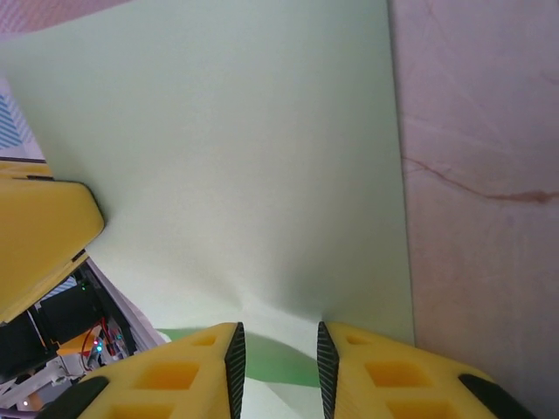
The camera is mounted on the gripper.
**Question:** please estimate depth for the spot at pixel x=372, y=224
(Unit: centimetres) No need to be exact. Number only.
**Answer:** 7

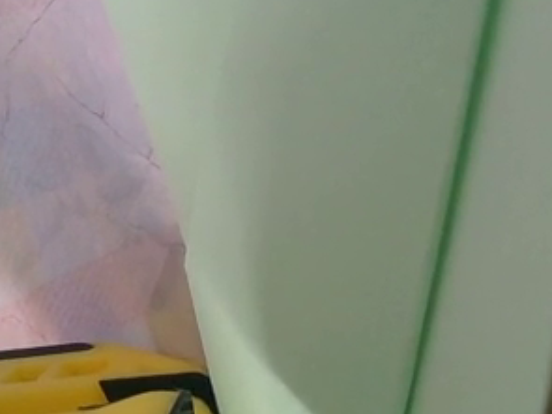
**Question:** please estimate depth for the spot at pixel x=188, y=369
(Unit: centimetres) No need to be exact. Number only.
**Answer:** 15

